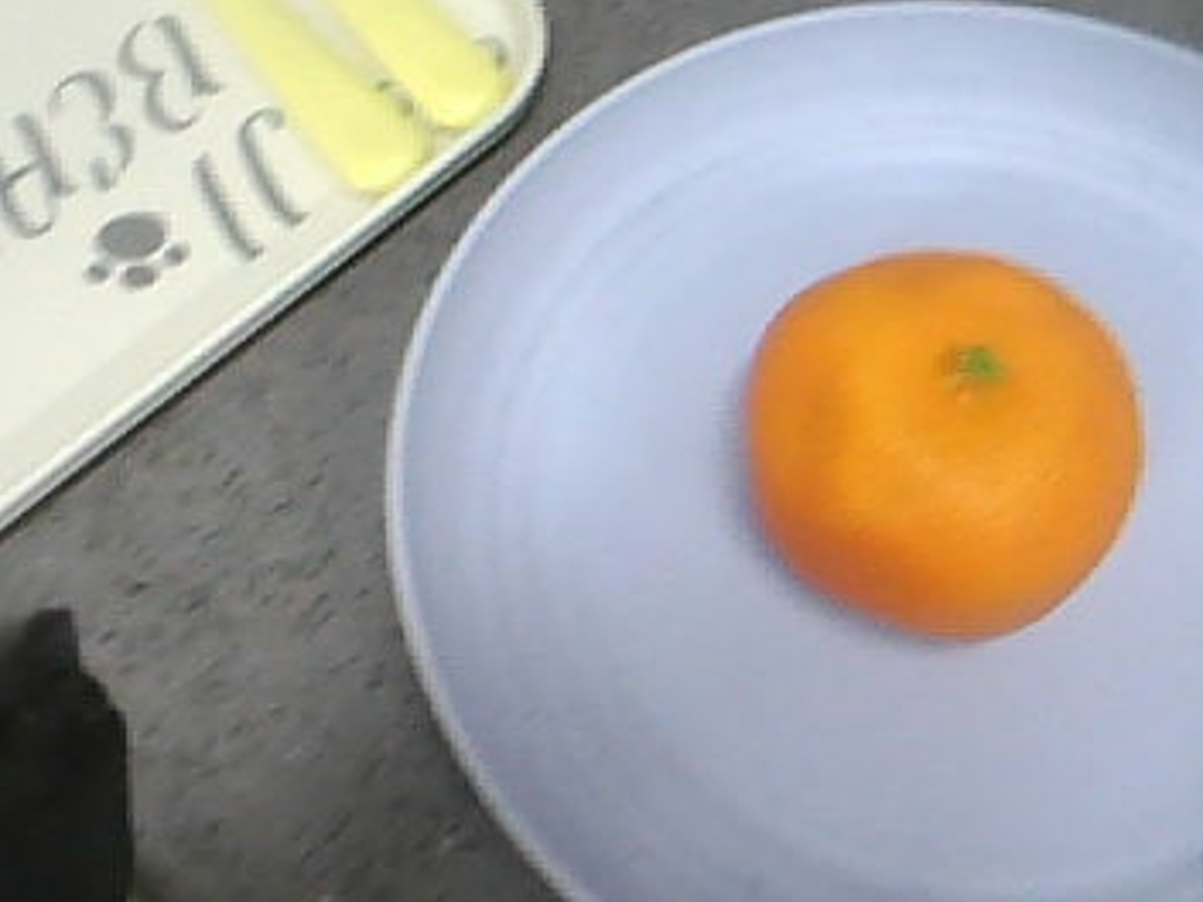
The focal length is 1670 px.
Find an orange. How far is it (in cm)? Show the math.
Location: (941, 408)
Opposite edges: (746, 444), (1139, 444)
Size in pixels = 1139 - 746 = 393 px
True size ≈ 7.0 cm
Depth = focal length * true size / size in pixels = 1670 * 7.0 / 393 = 29.7 cm
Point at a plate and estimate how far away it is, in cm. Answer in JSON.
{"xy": [890, 849], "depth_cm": 30.6}
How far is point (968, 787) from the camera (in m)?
0.31
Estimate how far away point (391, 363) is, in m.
0.35
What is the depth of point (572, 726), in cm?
30.8
